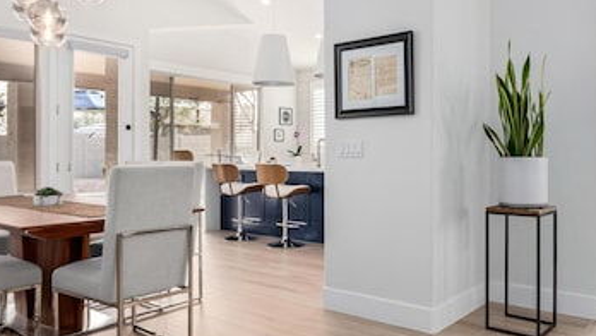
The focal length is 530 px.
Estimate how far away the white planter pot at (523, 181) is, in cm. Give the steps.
Endpoints: (498, 181), (548, 181)
Real span ≈ 28.0 cm
Span in pixels = 548 − 498 = 50 px
Depth = focal length × real span / span in pixels = 530 × 28.0 / 50 = 296.8 cm
